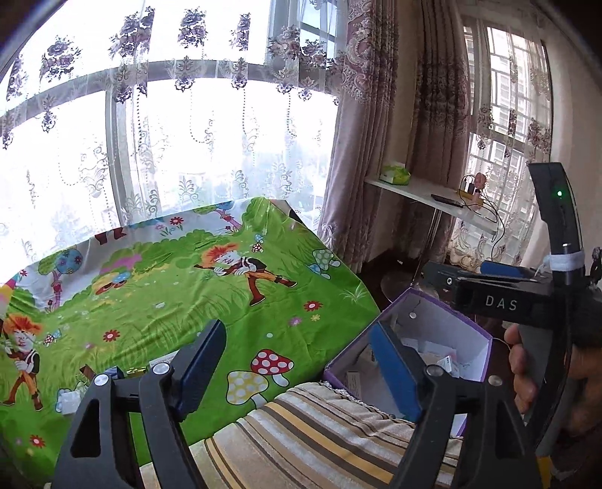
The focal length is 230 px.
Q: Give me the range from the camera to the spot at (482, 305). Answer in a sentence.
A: The camera is 10.1 centimetres from the spot at (482, 305).
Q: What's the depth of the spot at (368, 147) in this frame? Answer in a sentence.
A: That's 96.7 centimetres.
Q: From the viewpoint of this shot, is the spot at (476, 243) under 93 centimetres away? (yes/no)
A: No
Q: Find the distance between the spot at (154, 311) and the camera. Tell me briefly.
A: About 39.1 centimetres from the camera.
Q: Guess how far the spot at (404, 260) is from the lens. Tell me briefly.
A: 173.1 centimetres or so.
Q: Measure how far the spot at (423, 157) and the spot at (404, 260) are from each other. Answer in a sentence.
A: I'd say 82.6 centimetres.
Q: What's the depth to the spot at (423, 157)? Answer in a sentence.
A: The spot at (423, 157) sits about 131.6 centimetres away.
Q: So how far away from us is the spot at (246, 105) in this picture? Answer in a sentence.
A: Its depth is about 69.9 centimetres.
